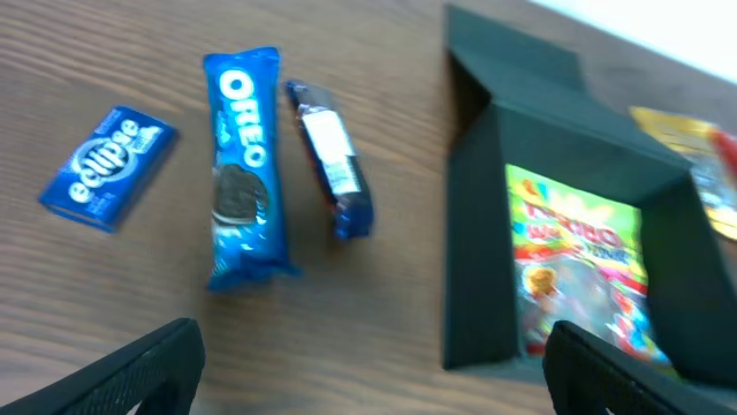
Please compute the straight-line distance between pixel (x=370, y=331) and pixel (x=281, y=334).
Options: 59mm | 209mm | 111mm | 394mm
59mm
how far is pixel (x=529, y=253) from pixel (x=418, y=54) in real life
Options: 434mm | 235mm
235mm
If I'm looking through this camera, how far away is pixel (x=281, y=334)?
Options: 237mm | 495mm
237mm
